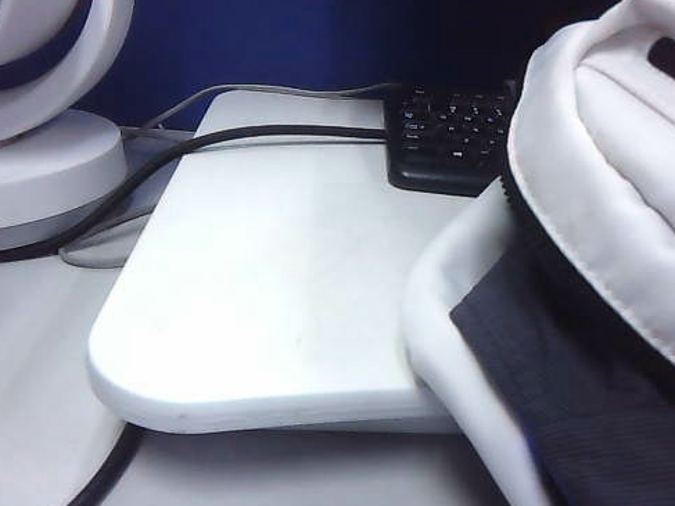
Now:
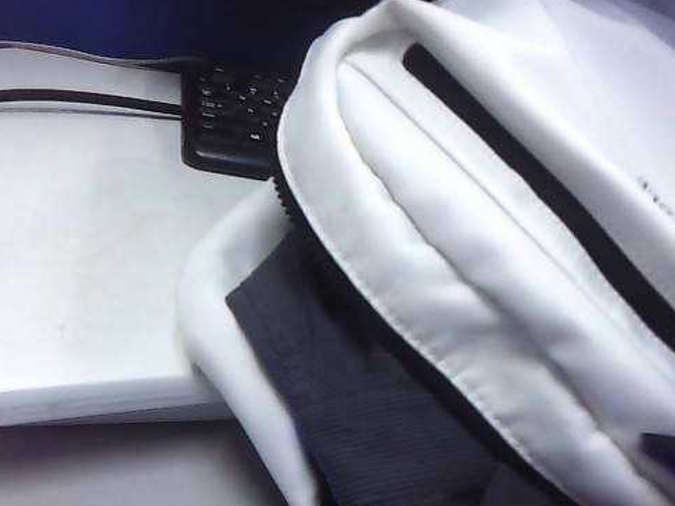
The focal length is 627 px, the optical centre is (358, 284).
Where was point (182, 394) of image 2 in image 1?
[407, 407]
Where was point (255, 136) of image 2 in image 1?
[458, 153]
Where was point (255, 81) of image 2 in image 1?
[454, 99]
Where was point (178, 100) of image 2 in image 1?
[381, 125]
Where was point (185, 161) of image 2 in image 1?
[391, 182]
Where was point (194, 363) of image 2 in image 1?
[419, 376]
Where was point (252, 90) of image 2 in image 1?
[452, 109]
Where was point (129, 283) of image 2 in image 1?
[352, 300]
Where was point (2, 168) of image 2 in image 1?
[238, 198]
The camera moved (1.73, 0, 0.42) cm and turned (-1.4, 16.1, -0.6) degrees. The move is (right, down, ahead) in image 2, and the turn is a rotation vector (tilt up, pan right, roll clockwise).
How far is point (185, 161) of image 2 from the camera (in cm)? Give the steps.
Same point in image 1: (391, 182)
Lens distortion: small
With the camera's turn undone = (391, 182) rotated by (1.4, -16.1, 0.6) degrees = (213, 163)
Disparity in x = 213 - 185 = 28 px
Pixels from centre = 213 - 358 = -145 px
Depth = (focal length × move right - pixels from centre × move ahead) / disparity = (627 × 1.73 - (-145) × 0.42) / 28 = (1084.71 - (-60.9)) / 28 = 1145.61 / 28 = 40.9 cm
